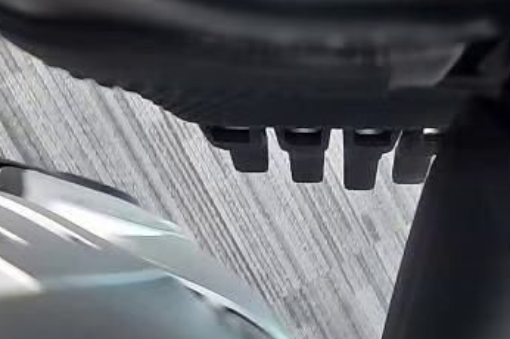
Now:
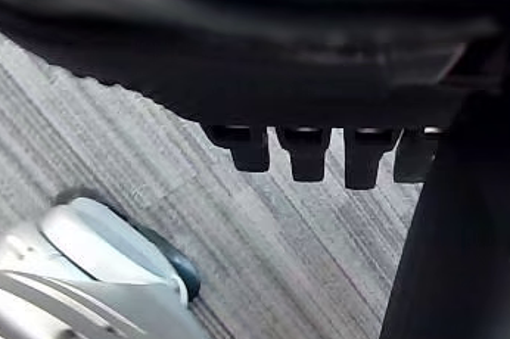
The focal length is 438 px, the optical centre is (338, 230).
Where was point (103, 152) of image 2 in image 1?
[258, 245]
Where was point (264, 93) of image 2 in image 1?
on the gripper
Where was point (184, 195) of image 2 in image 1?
[317, 290]
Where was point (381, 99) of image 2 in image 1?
on the gripper
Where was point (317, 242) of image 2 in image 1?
out of view
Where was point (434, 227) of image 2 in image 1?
on the gripper
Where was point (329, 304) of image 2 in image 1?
out of view
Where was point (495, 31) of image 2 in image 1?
on the gripper
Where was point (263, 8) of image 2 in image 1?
on the gripper
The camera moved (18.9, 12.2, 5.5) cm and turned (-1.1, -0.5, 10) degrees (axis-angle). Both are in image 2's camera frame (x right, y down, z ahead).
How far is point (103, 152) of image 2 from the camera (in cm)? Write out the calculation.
Same point in image 1: (258, 245)
Lens distortion: small
Corrected for the turn = (258, 245) rotated by (1.1, 0.5, -10) degrees = (265, 250)
Parallax in x = 265 - 103 = 162 px
Pixels from centre = 265 - 338 = -73 px
Depth = (focal length * move right - pixels from centre * move ahead) / parallax = (438 * 18.9 - (-73) * 5.5) / 162 = (8278.2 - (-401.5)) / 162 = 8679.7 / 162 = 53.6 cm
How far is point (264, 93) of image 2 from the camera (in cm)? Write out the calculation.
Same point in image 1: it moves with the camera, so can't triangulate
Estimated depth ~ 6.0 cm
